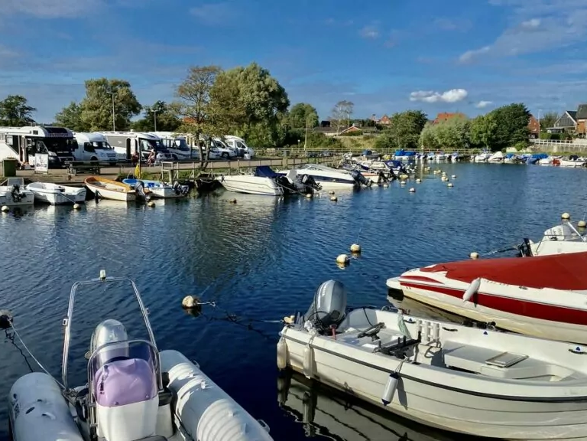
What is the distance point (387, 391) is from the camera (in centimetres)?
905

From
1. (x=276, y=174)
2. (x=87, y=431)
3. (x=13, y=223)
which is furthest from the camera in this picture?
(x=276, y=174)

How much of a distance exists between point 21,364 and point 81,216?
69.7ft

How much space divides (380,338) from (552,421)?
3.96 metres

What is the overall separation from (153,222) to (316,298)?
20.4m

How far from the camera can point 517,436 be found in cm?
842

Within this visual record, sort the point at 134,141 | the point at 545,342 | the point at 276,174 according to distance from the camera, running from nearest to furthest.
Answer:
the point at 545,342 < the point at 276,174 < the point at 134,141

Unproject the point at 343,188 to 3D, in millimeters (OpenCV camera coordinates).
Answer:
(4817, -3037, 49275)

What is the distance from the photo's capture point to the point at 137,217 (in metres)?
32.2

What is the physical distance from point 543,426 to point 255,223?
2380cm

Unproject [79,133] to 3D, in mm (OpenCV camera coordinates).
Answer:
(-22214, -9050, 55256)

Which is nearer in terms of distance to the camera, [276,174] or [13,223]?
[13,223]

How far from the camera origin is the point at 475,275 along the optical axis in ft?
46.0

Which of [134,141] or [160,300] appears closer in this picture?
[160,300]

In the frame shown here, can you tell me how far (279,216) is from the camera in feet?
110

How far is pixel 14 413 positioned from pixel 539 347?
9.38 metres

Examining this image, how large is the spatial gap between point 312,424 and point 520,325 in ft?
21.2

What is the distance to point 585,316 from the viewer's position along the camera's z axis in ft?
39.2

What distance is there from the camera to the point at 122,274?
19578 millimetres

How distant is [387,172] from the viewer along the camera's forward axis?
198 ft

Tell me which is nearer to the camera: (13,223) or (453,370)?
(453,370)

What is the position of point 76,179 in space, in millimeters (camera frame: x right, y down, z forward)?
(-17355, -3274, 42429)

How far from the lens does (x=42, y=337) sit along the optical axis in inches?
544
